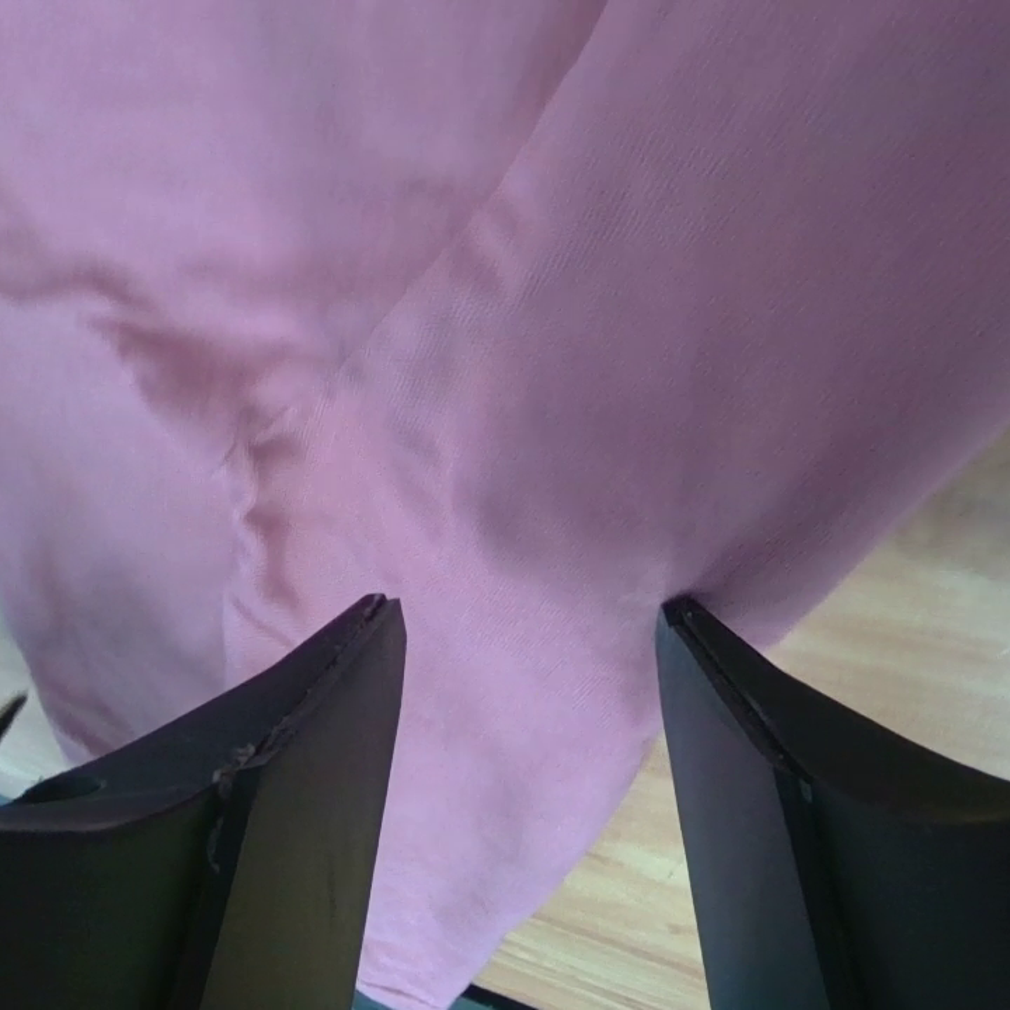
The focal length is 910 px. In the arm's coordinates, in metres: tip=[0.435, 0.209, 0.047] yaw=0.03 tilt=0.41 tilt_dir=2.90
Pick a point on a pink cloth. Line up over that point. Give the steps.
Pink cloth: pixel (498, 310)
Going straight down, the gripper lands at: (566, 527)
Gap right in the image ≈ -0.012 m
Gap up in the image ≈ 0.040 m
Image right, in the arm's axes = (cos(yaw), sin(yaw)) = (cos(0.03), sin(0.03)) = (1.000, 0.030)
Image up, in the arm's axes = (-sin(yaw), cos(yaw)) = (-0.030, 1.000)
Move = gap right × image right + gap up × image up = -0.012 × (1.000, 0.030) + 0.040 × (-0.030, 1.000) = (-0.013, 0.040) m
Target = tip + move = (0.435, 0.209) + (-0.013, 0.040) = (0.422, 0.249) m
Length of the move = √((-0.013)² + 0.040²) = 0.042 m
Lined up to begin with (within 0.02 m)? 0.042 ≥ 0.02, so no
